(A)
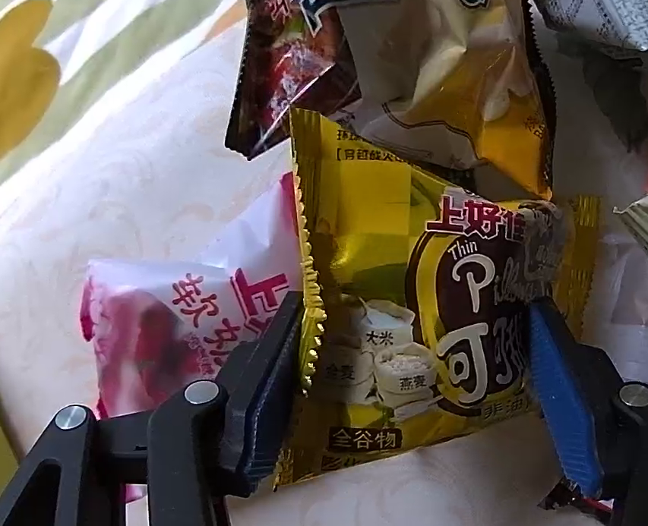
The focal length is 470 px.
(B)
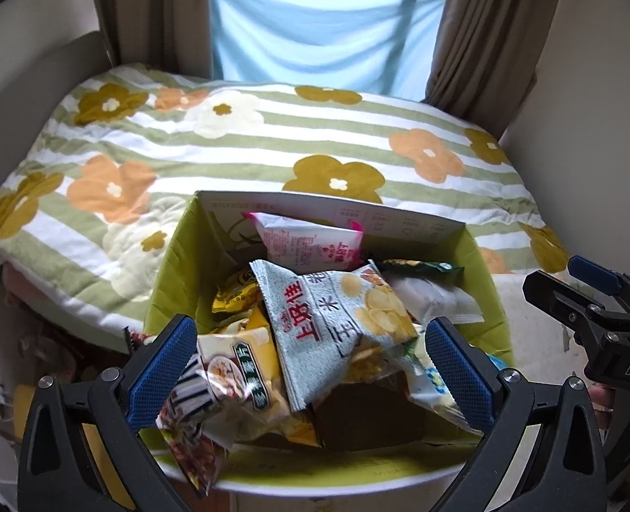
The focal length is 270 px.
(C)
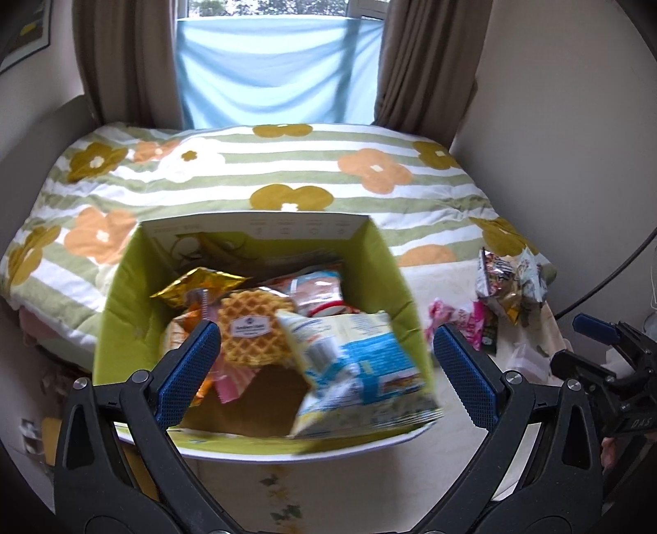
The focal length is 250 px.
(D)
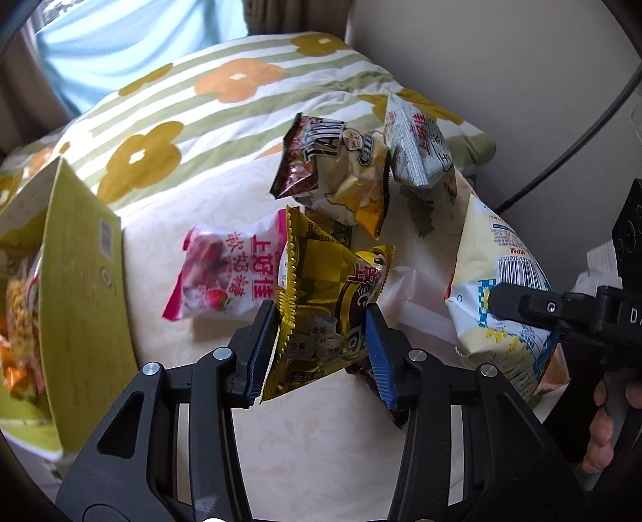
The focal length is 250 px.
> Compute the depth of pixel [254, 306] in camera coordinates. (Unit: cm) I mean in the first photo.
The depth of pixel [254, 306] is 14.7 centimetres.
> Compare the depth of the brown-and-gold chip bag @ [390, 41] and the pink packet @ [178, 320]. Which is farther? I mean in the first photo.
Between the brown-and-gold chip bag @ [390, 41] and the pink packet @ [178, 320], the more distant from the lens is the pink packet.
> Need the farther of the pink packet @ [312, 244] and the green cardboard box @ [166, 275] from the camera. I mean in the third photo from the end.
Depth comparison of the pink packet @ [312, 244] and the green cardboard box @ [166, 275]: the farther is the pink packet.
